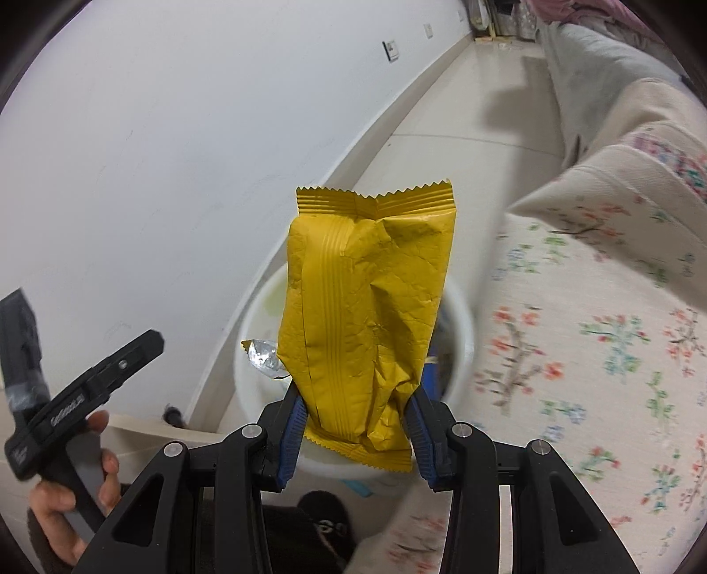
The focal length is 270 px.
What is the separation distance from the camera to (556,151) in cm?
53.5

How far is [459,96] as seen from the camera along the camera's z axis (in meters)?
0.796

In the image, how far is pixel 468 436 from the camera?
0.225 ft

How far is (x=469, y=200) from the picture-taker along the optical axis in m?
0.567

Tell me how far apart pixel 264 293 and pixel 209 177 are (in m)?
0.351

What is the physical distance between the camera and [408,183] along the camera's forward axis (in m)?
0.653

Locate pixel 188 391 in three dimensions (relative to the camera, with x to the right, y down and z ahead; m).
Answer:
(-0.367, 0.178, 0.504)

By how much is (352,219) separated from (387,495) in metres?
0.326

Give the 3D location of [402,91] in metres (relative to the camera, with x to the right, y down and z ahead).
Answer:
(0.177, -0.817, 0.760)

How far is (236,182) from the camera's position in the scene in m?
0.459

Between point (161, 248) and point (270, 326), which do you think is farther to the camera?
point (161, 248)

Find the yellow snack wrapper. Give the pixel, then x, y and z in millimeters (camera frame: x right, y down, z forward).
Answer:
[369,318], at (5, 3, 90)

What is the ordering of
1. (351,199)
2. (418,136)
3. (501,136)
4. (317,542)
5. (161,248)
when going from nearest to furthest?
(351,199)
(317,542)
(161,248)
(501,136)
(418,136)

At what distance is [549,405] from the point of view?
109 mm

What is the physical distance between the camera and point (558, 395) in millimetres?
109

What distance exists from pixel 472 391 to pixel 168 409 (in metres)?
0.598

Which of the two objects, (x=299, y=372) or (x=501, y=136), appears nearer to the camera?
(x=299, y=372)

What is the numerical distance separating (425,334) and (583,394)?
0.351 ft
